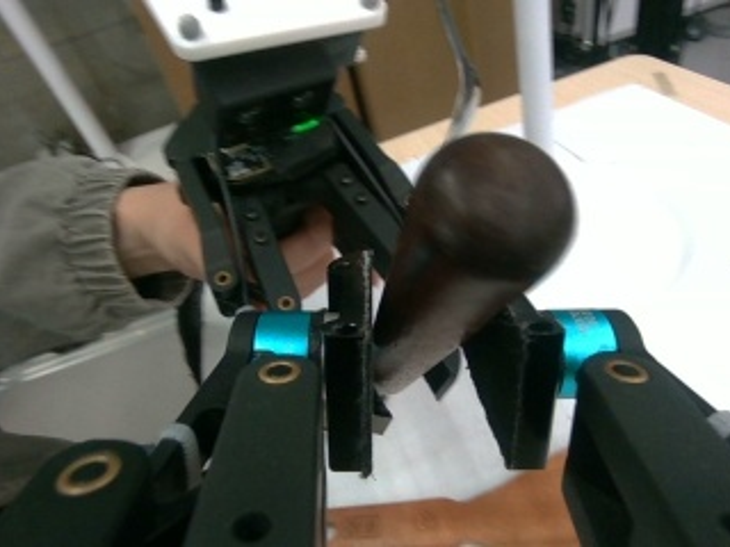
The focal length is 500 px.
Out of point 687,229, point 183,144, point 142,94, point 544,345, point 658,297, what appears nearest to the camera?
point 544,345

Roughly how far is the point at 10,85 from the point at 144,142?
0.55 m

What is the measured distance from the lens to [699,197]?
38.6cm

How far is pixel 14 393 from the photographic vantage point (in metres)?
1.43

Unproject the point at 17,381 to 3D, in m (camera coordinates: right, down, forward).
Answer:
(-1.032, 0.322, 1.471)

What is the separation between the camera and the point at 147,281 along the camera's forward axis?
1.034ft

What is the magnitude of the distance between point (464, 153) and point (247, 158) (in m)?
0.14

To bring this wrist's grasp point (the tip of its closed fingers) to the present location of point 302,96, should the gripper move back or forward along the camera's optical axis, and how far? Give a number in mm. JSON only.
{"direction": "forward", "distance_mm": 52}

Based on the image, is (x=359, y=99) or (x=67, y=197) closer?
(x=67, y=197)

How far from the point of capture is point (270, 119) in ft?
0.56

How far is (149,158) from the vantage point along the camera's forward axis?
2.21m

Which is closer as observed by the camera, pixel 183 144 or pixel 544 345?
pixel 544 345

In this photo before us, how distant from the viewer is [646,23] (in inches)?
49.63

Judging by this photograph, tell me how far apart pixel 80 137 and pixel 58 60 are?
0.38 metres

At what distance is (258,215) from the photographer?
17.9 centimetres

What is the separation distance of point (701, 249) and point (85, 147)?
251.9 centimetres

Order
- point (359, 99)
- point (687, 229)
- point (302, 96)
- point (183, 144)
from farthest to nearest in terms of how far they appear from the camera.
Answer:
point (359, 99), point (687, 229), point (183, 144), point (302, 96)

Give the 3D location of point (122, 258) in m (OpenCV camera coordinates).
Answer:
(-0.136, -0.008, 0.278)

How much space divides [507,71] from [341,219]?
5.964ft

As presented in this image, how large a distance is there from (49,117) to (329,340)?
2.62 m

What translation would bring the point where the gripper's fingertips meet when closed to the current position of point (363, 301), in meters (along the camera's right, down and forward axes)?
(-0.010, -0.001, -0.027)

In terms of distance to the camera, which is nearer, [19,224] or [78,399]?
[19,224]

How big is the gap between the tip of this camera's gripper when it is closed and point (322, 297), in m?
0.30

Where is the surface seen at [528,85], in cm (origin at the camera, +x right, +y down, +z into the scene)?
(9.9, -11.5, 30.0)

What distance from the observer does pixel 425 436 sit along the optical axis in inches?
11.53

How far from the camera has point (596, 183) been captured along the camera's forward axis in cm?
41.3

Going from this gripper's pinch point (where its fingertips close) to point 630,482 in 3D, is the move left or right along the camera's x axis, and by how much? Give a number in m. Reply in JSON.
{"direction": "right", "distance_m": 0.019}
